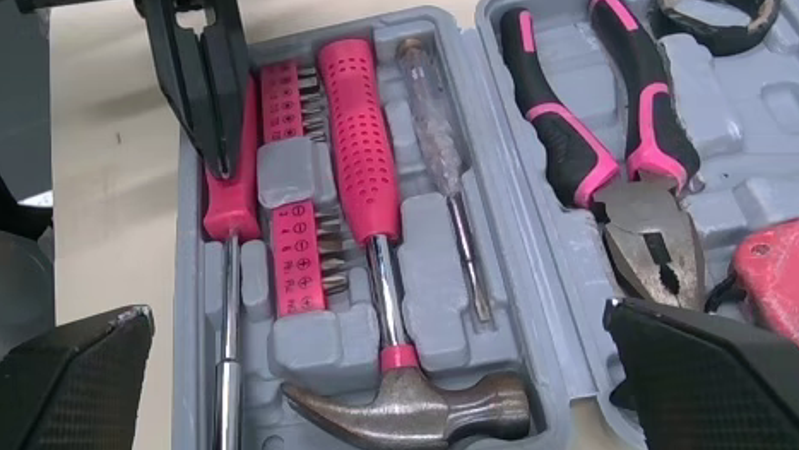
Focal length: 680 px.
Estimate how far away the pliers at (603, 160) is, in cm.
23.0
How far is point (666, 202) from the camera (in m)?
0.21
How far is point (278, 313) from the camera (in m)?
0.23
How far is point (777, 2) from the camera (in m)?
0.25
